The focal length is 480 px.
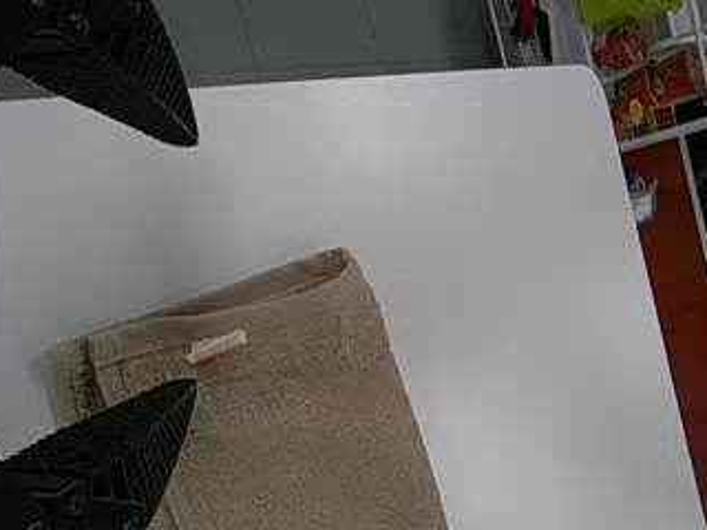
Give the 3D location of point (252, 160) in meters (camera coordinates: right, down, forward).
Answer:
(-0.057, -0.060, 0.277)

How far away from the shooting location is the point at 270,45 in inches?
48.50

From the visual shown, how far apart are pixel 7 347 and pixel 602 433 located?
47.0 cm

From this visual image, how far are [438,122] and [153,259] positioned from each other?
0.749ft

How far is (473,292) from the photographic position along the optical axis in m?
0.37

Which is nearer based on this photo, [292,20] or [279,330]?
[279,330]

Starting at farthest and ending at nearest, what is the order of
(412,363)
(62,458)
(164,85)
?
(412,363), (164,85), (62,458)

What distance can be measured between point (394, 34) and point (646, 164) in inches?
65.98

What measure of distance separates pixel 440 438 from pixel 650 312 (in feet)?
1.11

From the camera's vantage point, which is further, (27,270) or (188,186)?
(188,186)

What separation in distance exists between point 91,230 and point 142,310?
4.4 cm

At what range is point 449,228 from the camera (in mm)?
358

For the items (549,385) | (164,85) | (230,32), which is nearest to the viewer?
(164,85)

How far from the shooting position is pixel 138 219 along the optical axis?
0.24 meters

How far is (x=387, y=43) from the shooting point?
145.1 centimetres

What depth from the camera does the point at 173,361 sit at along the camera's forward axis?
235 mm

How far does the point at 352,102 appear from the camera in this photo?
319 mm

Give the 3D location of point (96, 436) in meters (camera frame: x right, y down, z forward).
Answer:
(-0.073, 0.049, 0.141)

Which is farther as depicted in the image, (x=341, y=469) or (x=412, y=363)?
(x=412, y=363)

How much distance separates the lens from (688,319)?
98.25 inches

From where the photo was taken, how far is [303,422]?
26.7 cm

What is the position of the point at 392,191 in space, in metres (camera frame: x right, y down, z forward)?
(0.027, -0.051, 0.331)

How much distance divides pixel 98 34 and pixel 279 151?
0.538 feet
